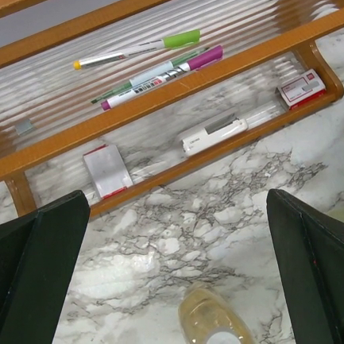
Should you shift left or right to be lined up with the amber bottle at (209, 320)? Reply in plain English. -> I'd say right.
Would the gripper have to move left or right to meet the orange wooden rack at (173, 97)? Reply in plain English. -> Left, as far as I can tell.
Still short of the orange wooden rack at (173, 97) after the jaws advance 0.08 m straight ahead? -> yep
